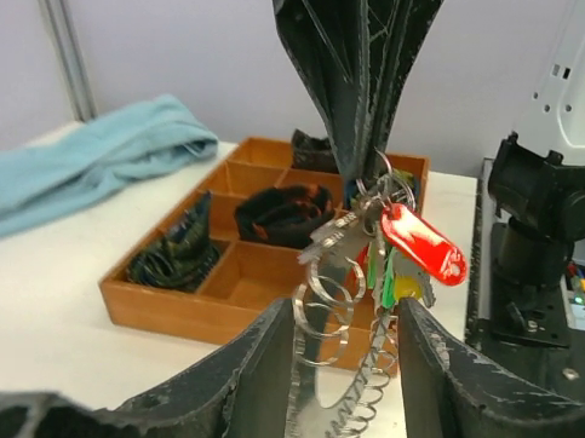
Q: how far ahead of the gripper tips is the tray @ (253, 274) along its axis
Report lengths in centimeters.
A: 19.9
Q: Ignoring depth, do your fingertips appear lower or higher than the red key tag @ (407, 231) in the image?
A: lower
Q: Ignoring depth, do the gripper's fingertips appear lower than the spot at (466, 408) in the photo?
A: no
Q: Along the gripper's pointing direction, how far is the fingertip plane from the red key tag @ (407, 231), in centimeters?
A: 4.3
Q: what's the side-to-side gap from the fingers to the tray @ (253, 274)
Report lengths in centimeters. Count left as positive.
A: 9.3
